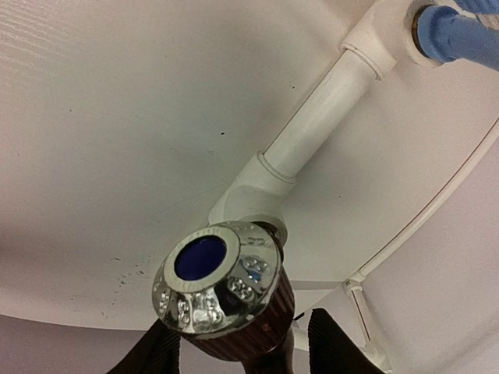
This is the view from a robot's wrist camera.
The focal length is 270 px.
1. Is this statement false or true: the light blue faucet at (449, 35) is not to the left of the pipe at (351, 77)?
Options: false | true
true
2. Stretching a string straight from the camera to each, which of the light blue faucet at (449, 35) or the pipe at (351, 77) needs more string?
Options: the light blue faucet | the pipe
the pipe
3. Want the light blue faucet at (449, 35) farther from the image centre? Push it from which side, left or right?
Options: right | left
left
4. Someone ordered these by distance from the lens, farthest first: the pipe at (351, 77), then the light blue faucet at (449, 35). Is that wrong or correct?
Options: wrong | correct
correct
